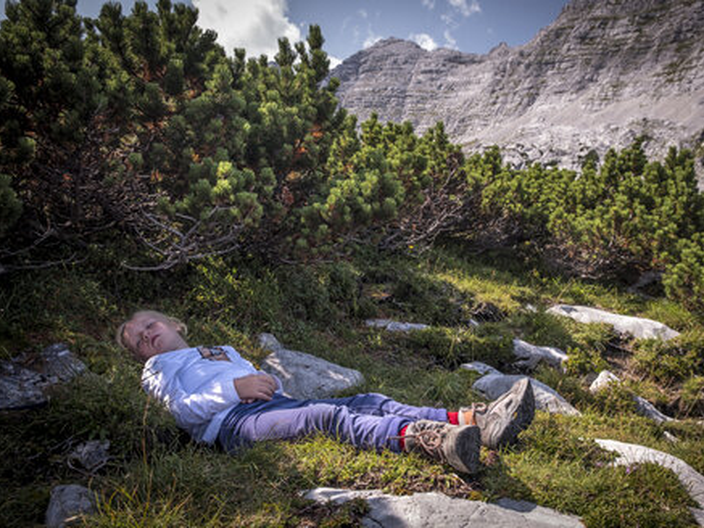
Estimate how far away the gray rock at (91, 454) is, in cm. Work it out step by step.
Edges: (67, 456), (110, 456)
Real span ≈ 27.5 cm
Apparent span = 110 - 67 = 43 px
Focal length ≈ 370 px
Depth = focal length * real span / apparent span = 370 * 27.5 / 43 = 236.6 cm
